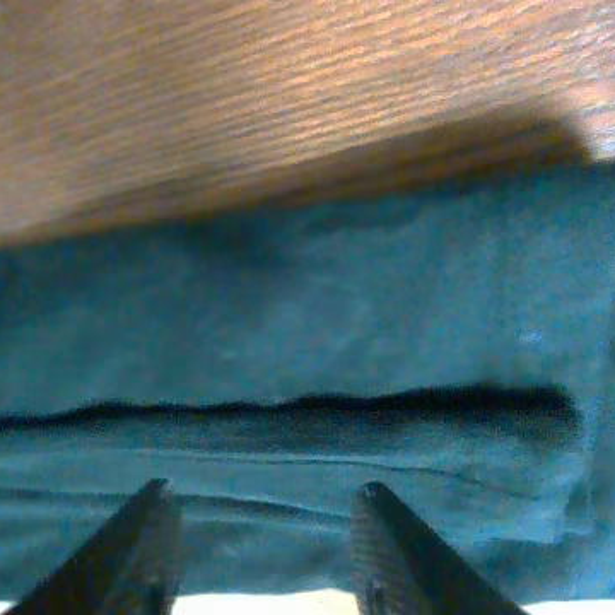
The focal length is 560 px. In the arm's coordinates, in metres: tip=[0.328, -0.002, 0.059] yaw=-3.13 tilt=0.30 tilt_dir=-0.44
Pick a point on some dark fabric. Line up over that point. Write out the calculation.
Dark fabric: pixel (270, 356)
Going straight down, the gripper lands at: (330, 359)
Gap right in the picture ≈ -0.018 m
Gap up in the picture ≈ -0.001 m
Picture right, in the arm's axes = (cos(yaw), sin(yaw)) = (cos(-3.13), sin(-3.13)) = (-1.000, -0.012)
Picture up, in the arm's axes = (-sin(yaw), cos(yaw)) = (0.012, -1.000)
Move = gap right × picture right + gap up × picture up = -0.018 × (-1.000, -0.012) + (-0.001) × (0.012, -1.000) = (0.018, 0.001) m
Target = tip + move = (0.328, -0.002) + (0.018, 0.001) = (0.346, -0.001) m
Distance to move = √(0.018² + 0.001²) = 0.018 m
Lined up to begin with (within 0.02 m)? 0.018 < 0.02, so yes
